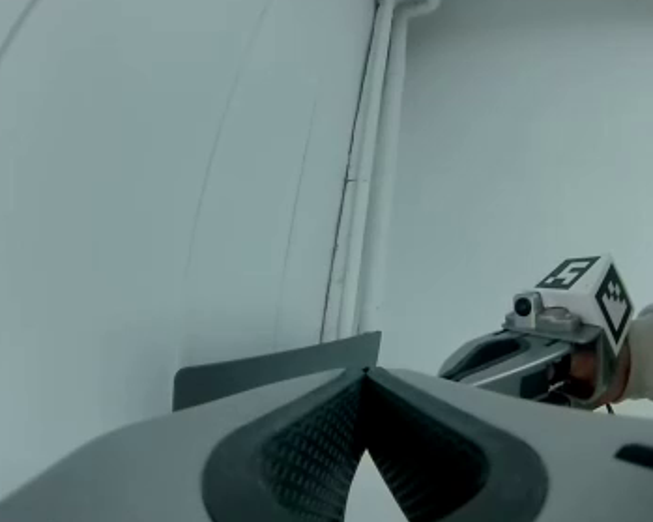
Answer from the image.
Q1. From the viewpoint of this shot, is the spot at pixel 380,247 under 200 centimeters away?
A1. yes

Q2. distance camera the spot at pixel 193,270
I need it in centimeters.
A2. 58 centimeters

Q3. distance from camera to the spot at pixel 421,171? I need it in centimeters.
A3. 111 centimeters

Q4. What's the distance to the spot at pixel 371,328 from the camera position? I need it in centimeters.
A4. 108 centimeters

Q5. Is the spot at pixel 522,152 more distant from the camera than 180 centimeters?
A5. no

